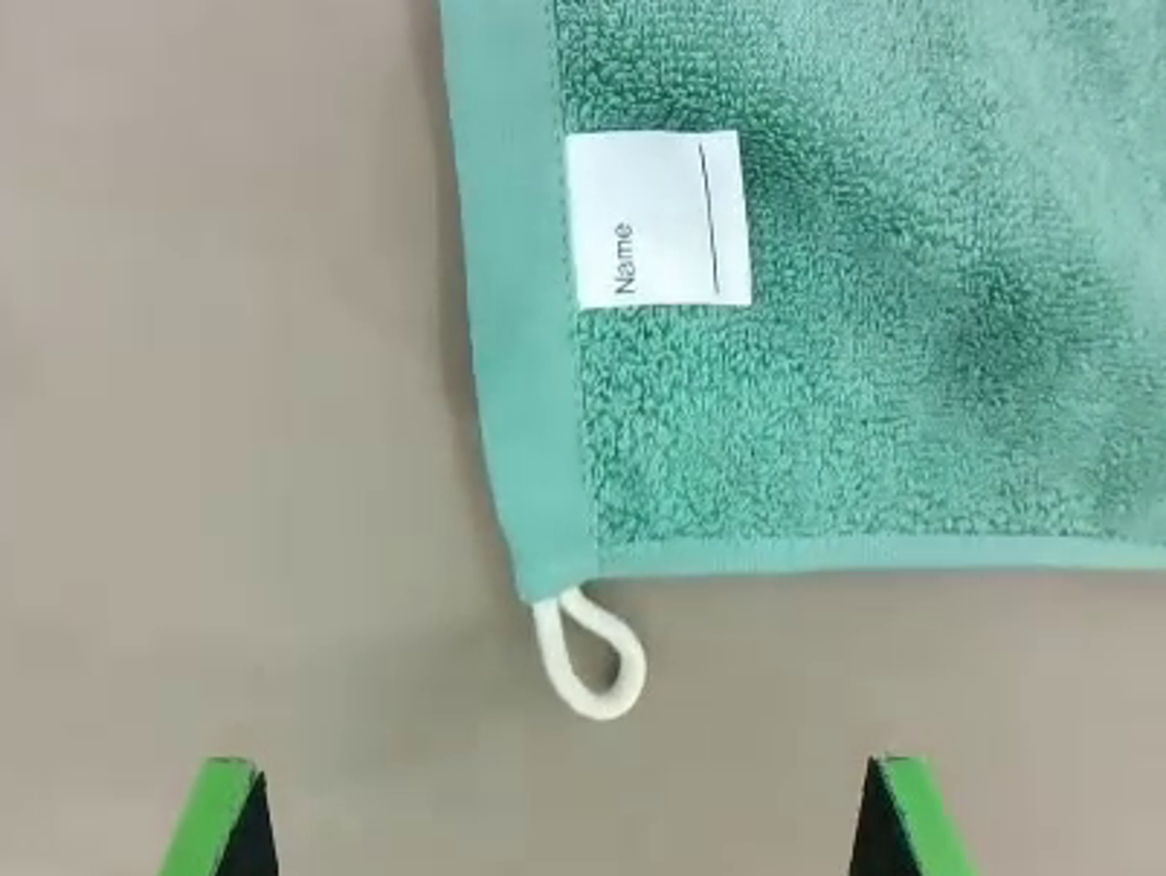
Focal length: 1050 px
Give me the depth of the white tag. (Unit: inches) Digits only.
7.0
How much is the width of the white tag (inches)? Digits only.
1.2
